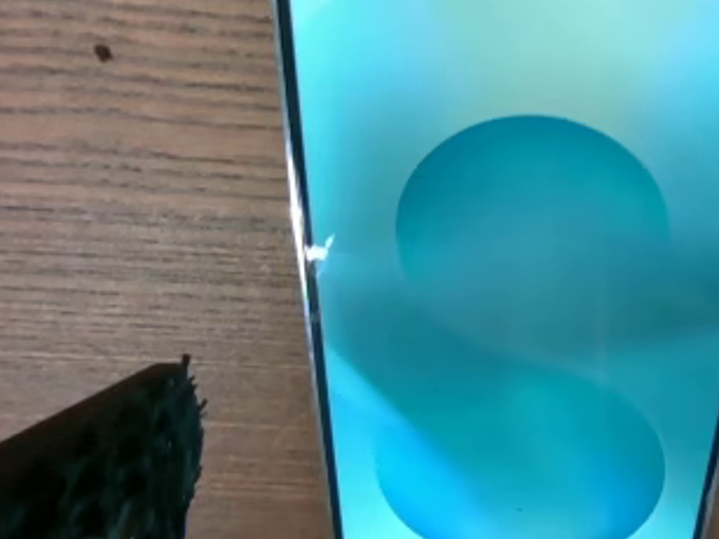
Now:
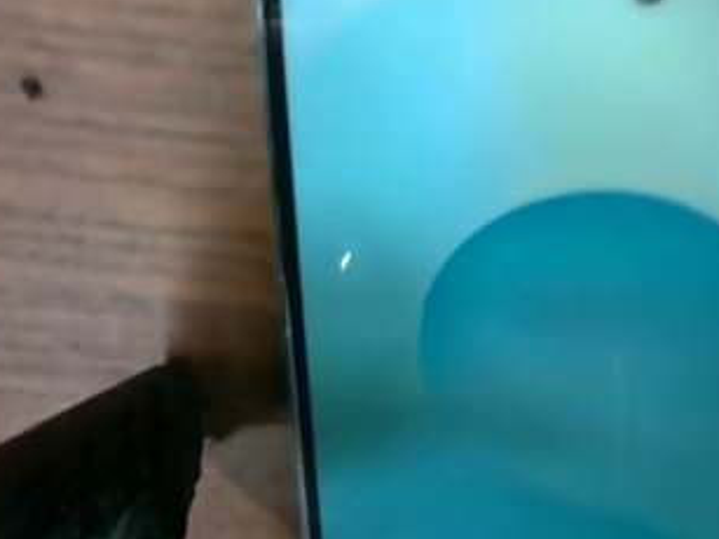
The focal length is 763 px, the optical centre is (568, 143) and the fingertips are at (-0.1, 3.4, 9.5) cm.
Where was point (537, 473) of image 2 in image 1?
[488, 333]
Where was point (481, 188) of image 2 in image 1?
[435, 118]
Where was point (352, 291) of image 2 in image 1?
[345, 201]
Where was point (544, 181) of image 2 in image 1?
[480, 110]
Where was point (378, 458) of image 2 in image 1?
[369, 331]
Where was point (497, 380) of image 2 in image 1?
[455, 261]
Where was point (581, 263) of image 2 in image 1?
[511, 169]
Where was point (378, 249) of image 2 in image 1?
[363, 168]
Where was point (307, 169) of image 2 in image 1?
[311, 111]
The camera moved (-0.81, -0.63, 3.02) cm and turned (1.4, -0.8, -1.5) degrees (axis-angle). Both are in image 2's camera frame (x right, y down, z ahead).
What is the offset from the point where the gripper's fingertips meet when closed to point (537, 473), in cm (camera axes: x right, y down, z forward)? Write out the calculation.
In image 1: (488, 333)
Lens distortion: small
Without the rotation = (488, 333) rotated by (-1.4, 0.8, 1.5) degrees = (493, 351)
Parallax in y = 351 - 473 = -122 px
Pixels from centre = 351 - 143 = 208 px
Depth = (focal length · move down - pixels from centre · move ahead) / parallax = (763 · (-0.63) - 208 · 3.02) / (-122) = (-480.69 - 628.16) / (-122) = -1108.85 / (-122) = 9.1 cm
Right of the camera = (x - centre x) · depth / focal length = (537 - 568) · 9.1 / 763 = -0.4 cm
Down from the camera = (y - centre y) · depth / focal length = (473 - 143) · 9.1 / 763 = 3.9 cm
From the fingertips = (right, down, depth) - fingertips = (-0.4, 3.9, 9.1) - (-0.1, 3.4, 9.5) = (-0.3, 0.5, -0.4) cm
Between the fingers? yes
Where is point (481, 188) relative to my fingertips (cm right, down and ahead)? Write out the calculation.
In image 1: (435, 118)
Lens distortion: small
Without the rotation = (435, 118) rotated by (-1.4, 0.8, 1.5) degrees = (446, 133)
Parallax in y = 133 - 188 = -55 px
Pixels from centre = 133 - 143 = -10 px
Depth = (focal length · move down - pixels from centre · move ahead) / parallax = (763 · (-0.63) - (-10) · 3.02) / (-55) = (-480.69 - (-30.2)) / (-55) = -450.49 / (-55) = 8.2 cm
Right of the camera = (x - centre x) · depth / focal length = (481 - 568) · 8.2 / 763 = -0.9 cm
Down from the camera = (y - centre y) · depth / focal length = (188 - 143) · 8.2 / 763 = 0.5 cm
From the fingertips = (right, down, depth) - fingertips = (-0.9, 0.5, 8.2) - (-0.1, 3.4, 9.5) = (-0.8, -2.9, -1.3) cm
Between the fingers? no
